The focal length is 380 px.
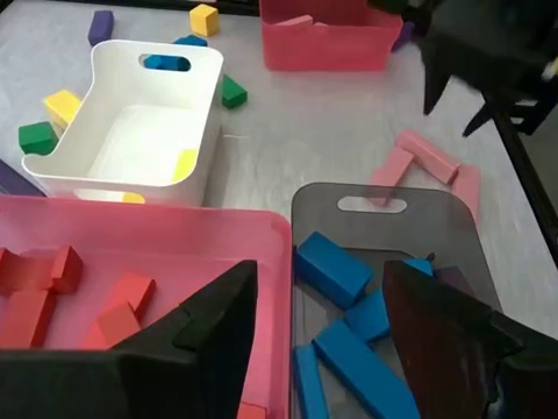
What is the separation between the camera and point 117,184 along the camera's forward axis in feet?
0.93

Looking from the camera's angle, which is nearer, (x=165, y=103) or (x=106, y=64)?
(x=106, y=64)

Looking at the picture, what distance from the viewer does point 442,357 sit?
0.238ft

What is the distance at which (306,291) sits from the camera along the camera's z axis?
0.33m

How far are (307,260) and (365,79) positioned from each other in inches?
12.60

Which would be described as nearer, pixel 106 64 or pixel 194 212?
pixel 194 212

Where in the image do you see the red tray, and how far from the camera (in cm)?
(131,227), 31.4 cm

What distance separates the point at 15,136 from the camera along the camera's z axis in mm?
418

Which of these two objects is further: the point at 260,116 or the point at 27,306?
the point at 260,116

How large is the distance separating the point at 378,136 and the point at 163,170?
252mm

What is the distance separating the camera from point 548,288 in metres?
0.35

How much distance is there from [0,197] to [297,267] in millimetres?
243

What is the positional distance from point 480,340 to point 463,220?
0.26m

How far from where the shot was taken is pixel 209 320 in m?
0.07

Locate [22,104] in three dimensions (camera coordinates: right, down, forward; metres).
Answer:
(-0.312, -0.128, 0.450)

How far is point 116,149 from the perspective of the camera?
41.3 centimetres

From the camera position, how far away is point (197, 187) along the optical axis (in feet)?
1.09

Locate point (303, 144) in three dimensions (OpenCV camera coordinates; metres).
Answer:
(0.029, -0.075, 0.438)
